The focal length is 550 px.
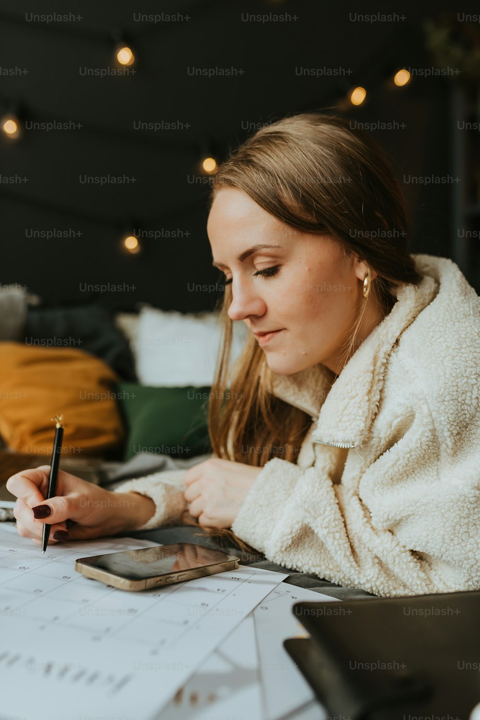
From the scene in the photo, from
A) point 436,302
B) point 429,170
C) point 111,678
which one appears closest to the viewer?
point 111,678

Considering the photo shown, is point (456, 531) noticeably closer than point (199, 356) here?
Yes

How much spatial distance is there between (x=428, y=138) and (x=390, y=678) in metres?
2.35

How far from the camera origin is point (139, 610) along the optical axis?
1.87 feet

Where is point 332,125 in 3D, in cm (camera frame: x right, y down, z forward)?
(17, -43, 99)

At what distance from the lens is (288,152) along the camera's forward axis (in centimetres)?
91

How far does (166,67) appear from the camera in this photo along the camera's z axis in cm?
208

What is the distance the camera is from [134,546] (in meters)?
0.83

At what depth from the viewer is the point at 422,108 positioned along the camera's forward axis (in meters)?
2.29

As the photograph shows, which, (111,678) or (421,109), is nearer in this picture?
(111,678)

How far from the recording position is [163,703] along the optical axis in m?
0.42

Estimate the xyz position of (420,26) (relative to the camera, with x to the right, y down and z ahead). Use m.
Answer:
(0.75, -1.38, 2.26)

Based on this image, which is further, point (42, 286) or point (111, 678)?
point (42, 286)

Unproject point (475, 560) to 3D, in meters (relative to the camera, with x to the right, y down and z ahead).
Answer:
(0.31, 0.26, 0.71)

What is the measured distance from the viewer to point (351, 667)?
413mm

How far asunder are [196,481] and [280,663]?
519 millimetres

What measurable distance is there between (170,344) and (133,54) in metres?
1.15

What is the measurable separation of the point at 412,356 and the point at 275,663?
1.56ft

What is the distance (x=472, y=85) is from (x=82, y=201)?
1662 millimetres

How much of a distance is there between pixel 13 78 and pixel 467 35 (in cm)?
177

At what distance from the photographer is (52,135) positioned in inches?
81.4

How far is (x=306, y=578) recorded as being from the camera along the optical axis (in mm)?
763

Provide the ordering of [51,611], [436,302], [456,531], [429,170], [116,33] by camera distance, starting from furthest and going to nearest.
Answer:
[429,170], [116,33], [436,302], [456,531], [51,611]
